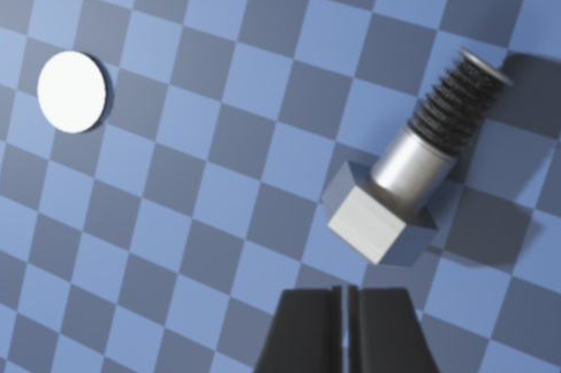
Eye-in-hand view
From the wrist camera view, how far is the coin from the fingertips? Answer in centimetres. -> 14 centimetres
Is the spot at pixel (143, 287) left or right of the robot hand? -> Left
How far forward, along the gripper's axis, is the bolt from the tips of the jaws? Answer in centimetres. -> 6 centimetres
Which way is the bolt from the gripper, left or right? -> Right
